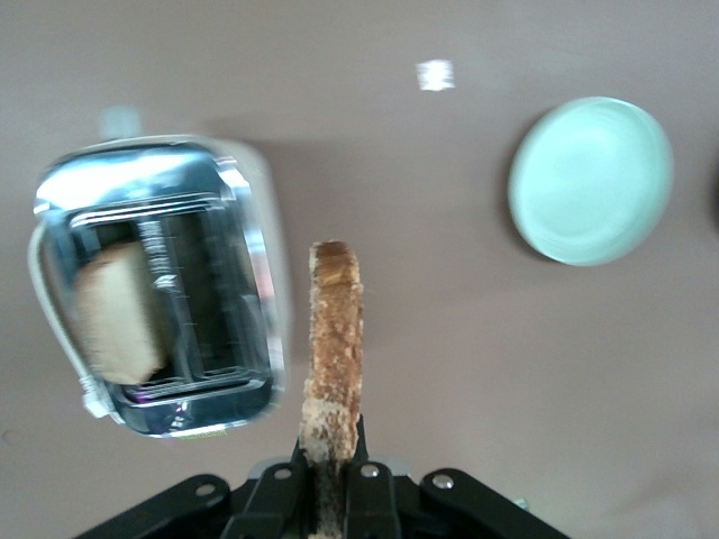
width of the bread slice seen at (124, 336) (mm)?
=> 60 mm, roughly.
Depth reading at the bread slice seen at (124, 336) (mm)?
=> Approximately 319 mm.
What's the overall length of the bread slice seen at (124, 336) (mm)?
=> I'd guess 103 mm.
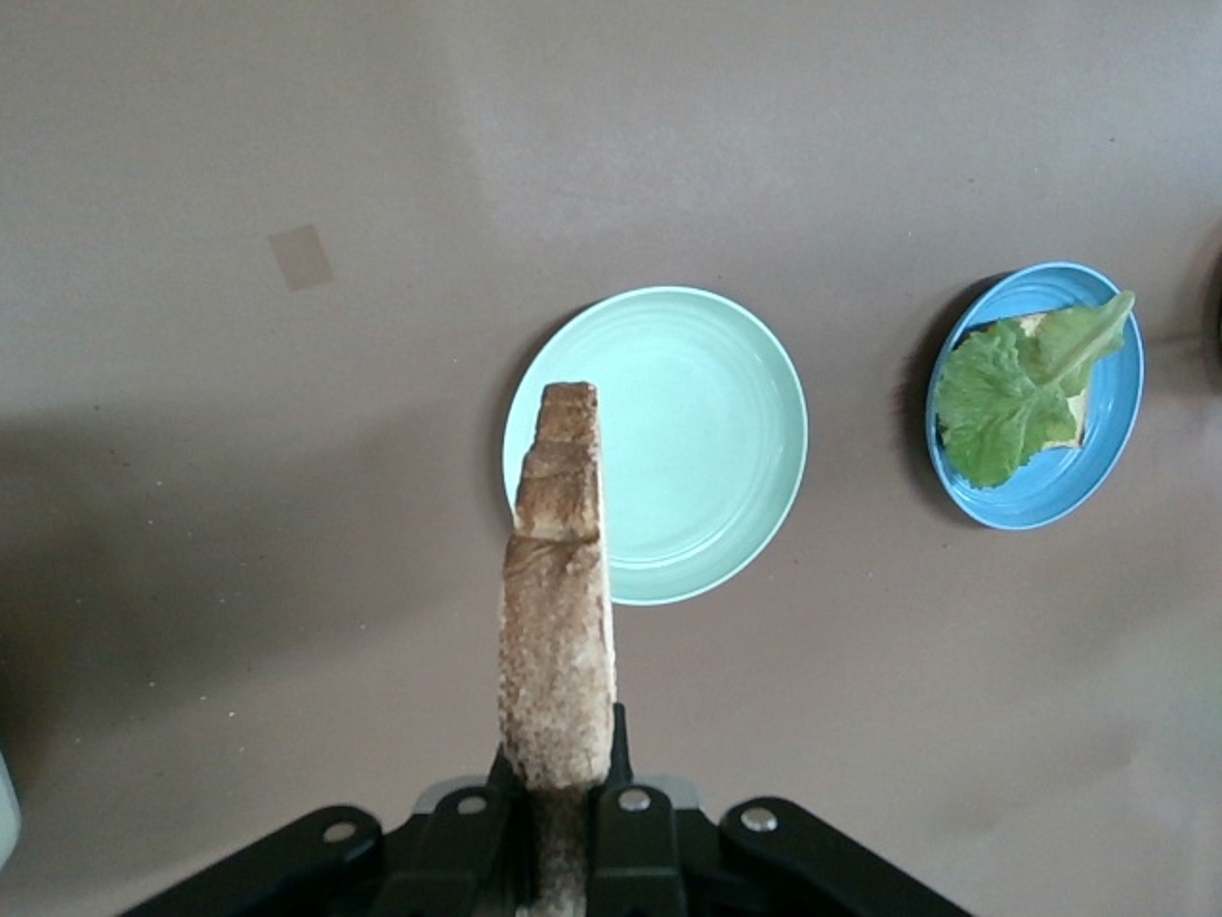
Depth reading at the lettuce (mm)?
=> Approximately 505 mm.
What's the overall length of the lettuce (mm)?
=> I'd guess 165 mm.
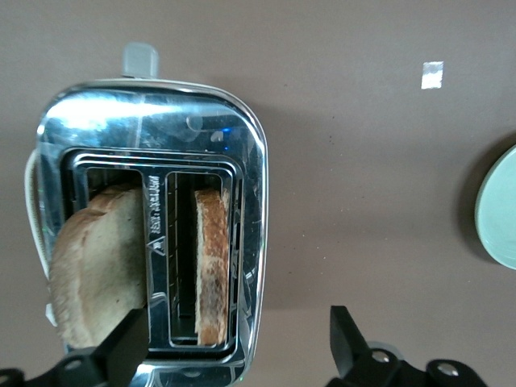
Depth reading at the bread slice seen at (212, 211) (mm)?
=> Approximately 189 mm.
